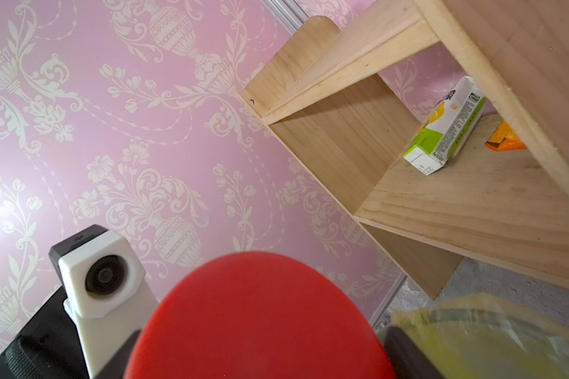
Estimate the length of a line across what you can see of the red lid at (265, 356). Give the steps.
Actual size: about 5.5 cm
Edge pixels: (131, 356), (386, 356)
Apparent size = 386 - 131 = 255 px
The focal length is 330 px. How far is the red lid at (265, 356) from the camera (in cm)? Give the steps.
Depth = focal length * actual size / apparent size = 330 * 5.5 / 255 = 7.1 cm
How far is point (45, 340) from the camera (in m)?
0.222
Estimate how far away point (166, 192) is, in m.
0.658
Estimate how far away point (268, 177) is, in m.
0.711
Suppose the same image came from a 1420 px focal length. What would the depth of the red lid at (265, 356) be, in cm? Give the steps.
Depth = focal length * actual size / apparent size = 1420 * 5.5 / 255 = 30.6 cm
